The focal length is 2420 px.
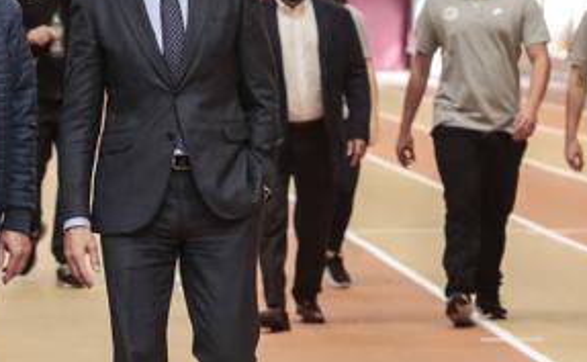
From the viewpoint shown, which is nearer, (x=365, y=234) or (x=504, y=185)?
(x=504, y=185)

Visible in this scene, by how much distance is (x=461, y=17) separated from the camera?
39.6ft

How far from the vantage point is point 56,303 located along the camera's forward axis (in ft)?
42.3

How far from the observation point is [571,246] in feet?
51.9

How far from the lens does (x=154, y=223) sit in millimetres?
6861

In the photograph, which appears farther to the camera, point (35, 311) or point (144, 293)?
point (35, 311)

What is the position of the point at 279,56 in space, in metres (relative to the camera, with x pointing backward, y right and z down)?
(-11.48, -0.07, -0.59)

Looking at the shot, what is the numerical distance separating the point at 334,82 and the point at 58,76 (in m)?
1.90

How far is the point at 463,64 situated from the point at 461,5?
319 millimetres

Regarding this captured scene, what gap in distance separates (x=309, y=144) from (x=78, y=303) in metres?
1.71

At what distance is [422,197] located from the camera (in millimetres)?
19410

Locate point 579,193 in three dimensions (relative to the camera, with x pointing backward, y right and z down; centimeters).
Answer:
(-1967, 233, 10)

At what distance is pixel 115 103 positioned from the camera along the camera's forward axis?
6.93 meters

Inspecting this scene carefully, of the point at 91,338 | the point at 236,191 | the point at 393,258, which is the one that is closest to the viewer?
the point at 236,191

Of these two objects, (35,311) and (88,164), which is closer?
(88,164)

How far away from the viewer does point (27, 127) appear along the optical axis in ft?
22.8

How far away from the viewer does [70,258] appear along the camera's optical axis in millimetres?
6867

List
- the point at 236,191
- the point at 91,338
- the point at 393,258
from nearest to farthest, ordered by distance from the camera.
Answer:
the point at 236,191 < the point at 91,338 < the point at 393,258

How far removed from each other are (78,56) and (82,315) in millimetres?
5638

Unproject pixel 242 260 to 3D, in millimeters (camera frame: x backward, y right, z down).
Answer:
(-6974, -148, 230)

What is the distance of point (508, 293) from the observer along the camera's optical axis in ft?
44.0

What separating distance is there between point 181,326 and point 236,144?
5190 mm

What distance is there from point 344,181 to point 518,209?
5.37 meters
